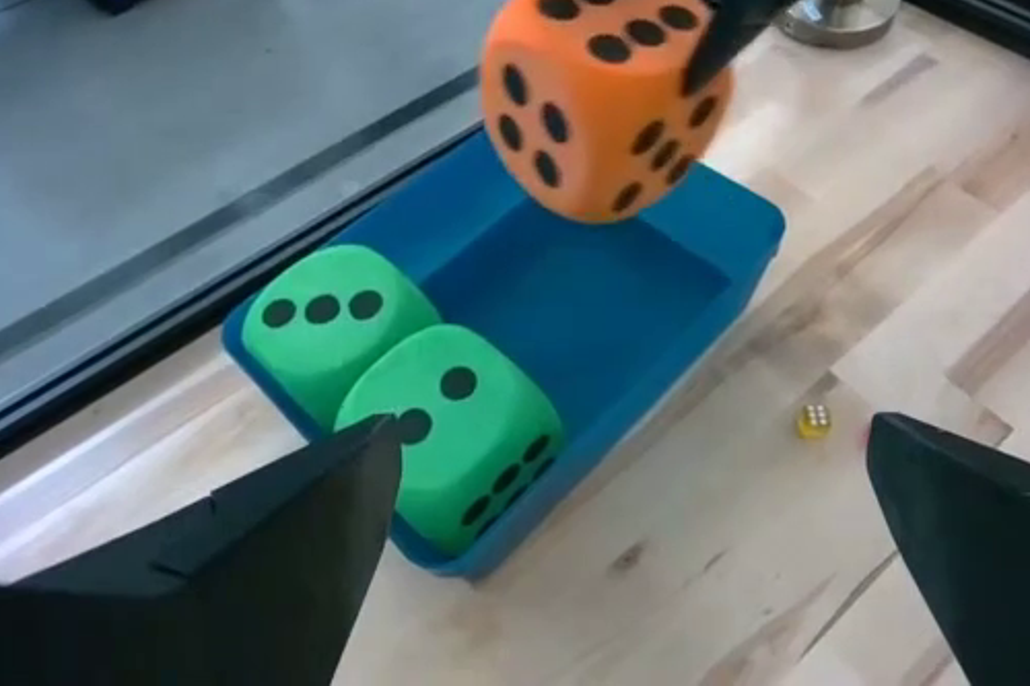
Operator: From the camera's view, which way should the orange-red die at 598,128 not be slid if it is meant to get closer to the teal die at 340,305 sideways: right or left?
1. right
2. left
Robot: 1. right
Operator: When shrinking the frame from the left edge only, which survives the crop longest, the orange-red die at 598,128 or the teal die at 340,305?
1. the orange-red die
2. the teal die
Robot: 1. the orange-red die
